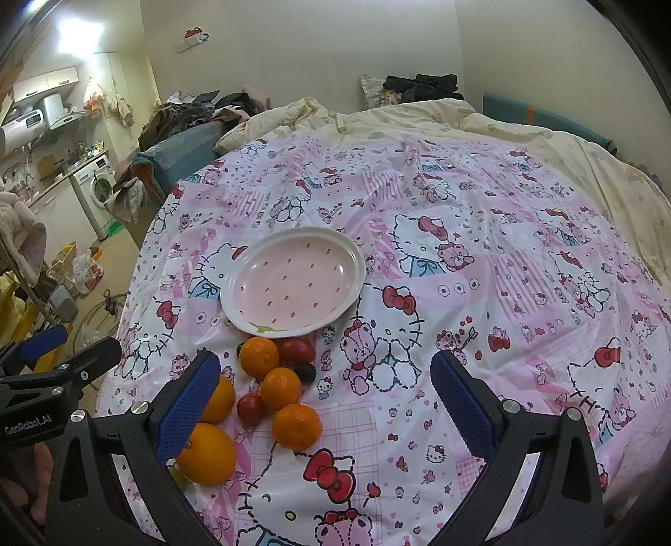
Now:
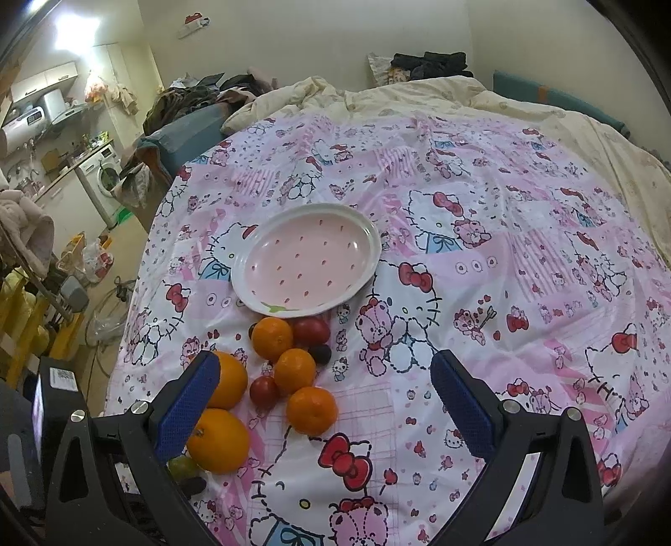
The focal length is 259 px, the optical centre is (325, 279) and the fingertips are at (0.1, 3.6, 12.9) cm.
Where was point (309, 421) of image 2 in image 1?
[294, 436]
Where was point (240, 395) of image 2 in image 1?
[227, 410]
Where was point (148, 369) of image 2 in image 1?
[138, 383]
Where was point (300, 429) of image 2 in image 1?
[285, 444]
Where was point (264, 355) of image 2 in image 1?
[251, 373]
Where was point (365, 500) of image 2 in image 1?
[349, 512]
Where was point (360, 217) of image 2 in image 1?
[347, 241]
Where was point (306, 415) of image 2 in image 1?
[291, 430]
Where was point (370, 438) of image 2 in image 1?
[353, 453]
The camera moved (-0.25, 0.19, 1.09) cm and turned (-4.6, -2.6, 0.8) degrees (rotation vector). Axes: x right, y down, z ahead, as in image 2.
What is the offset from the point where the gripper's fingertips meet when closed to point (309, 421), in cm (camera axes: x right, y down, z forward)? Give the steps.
In image 1: (294, 436)
Lens distortion: too large to triangulate
Depth ≈ 18.6 cm
Right of the camera ≈ -1.3 cm
Down from the camera ≈ 11.4 cm
From the fingertips = (right, down, depth) - fingertips = (-1.3, 11.4, 18.6) - (0.1, 3.6, 12.9) = (-1.4, 7.8, 5.7) cm
Would the fingertips close on that exact spot? no
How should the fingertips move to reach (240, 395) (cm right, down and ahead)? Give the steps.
In image 1: (227, 410)
Lens distortion: too large to triangulate
Depth ≈ 22.1 cm
Right of the camera ≈ -8.1 cm
Down from the camera ≈ 11.0 cm
From the fingertips = (right, down, depth) - fingertips = (-8.1, 11.0, 22.1) - (0.1, 3.6, 12.9) = (-8.2, 7.4, 9.2) cm
Would the fingertips close on that exact spot? no
